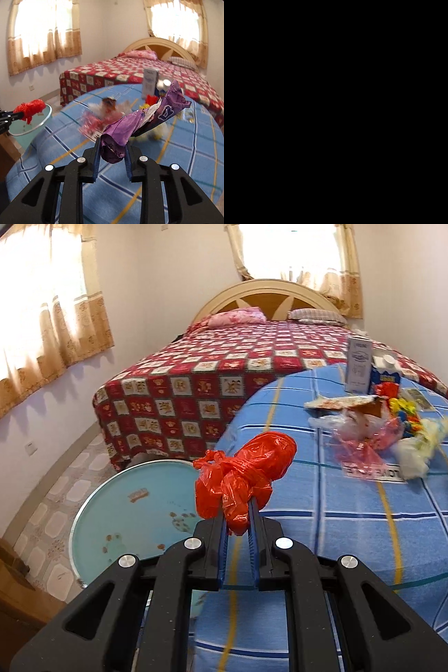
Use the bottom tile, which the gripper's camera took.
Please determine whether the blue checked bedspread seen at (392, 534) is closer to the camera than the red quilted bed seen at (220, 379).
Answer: Yep
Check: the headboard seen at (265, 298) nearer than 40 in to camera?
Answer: Nope
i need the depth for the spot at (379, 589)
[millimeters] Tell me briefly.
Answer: In camera coordinates, the spot at (379, 589) has a depth of 41 mm.
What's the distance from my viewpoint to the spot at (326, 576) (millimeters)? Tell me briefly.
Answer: The camera sees the spot at (326, 576) at a depth of 58 mm.
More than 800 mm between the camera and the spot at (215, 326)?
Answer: Yep
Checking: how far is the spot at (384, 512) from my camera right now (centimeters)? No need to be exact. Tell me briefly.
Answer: In camera coordinates, the spot at (384, 512) has a depth of 17 cm.
